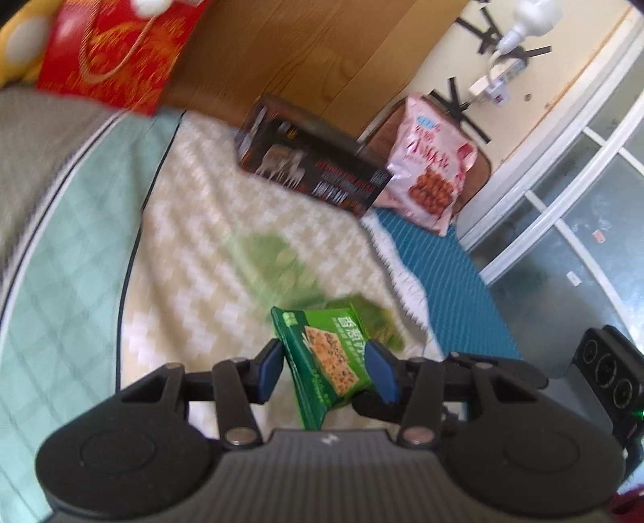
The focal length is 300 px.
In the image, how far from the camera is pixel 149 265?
0.574ft

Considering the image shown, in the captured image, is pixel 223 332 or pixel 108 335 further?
pixel 223 332

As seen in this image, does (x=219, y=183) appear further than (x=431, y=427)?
Yes

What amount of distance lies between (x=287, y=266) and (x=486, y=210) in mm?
722

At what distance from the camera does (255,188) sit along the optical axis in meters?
0.32

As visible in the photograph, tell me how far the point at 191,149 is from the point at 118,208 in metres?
0.15

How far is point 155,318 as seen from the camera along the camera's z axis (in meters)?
0.15

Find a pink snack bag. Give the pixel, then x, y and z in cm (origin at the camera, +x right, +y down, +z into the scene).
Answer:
(430,161), at (18.7, -21.3, 50.3)

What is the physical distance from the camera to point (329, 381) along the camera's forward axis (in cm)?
15.2

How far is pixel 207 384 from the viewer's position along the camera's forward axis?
0.09 m

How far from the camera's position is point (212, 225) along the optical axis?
0.795 feet

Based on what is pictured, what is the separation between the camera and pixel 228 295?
0.20m

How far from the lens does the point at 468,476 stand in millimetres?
44

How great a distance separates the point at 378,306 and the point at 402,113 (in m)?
0.41

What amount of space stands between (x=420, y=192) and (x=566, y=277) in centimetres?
40.2

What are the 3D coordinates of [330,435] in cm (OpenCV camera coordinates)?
(0.0, 3.6, 6.1)

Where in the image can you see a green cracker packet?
[330,358]

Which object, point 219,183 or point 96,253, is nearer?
point 96,253

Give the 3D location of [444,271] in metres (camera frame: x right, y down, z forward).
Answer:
(0.195, -0.008, 0.482)
